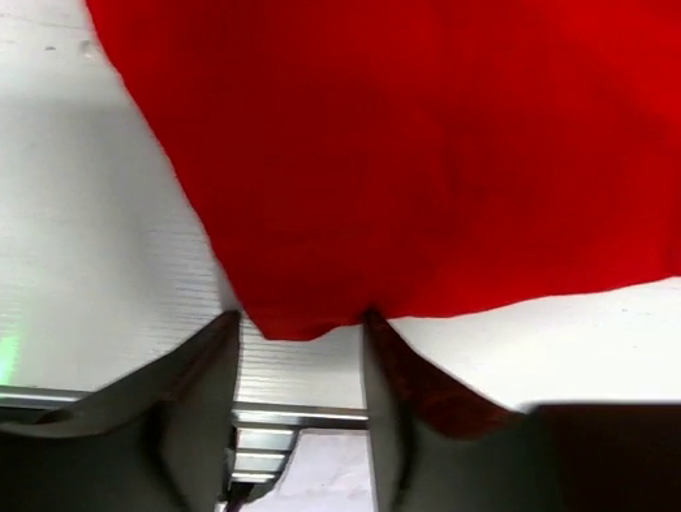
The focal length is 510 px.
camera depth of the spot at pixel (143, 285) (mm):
133
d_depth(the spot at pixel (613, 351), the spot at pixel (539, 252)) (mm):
41
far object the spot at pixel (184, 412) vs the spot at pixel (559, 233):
spot at pixel (559, 233)
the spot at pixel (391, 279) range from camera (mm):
132
